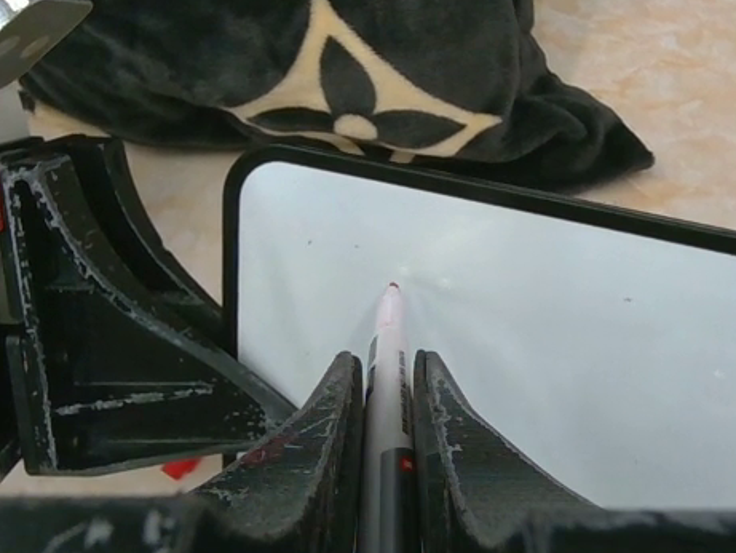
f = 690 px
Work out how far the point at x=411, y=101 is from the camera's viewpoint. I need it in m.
Approximately 0.40 m.

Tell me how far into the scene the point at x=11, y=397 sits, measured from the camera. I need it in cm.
Approximately 22 cm.

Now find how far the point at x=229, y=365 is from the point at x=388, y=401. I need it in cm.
Approximately 12 cm.

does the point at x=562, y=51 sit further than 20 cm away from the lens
Yes.

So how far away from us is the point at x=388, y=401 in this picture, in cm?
Approximately 12 cm.

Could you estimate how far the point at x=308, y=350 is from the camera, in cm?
Approximately 23 cm.

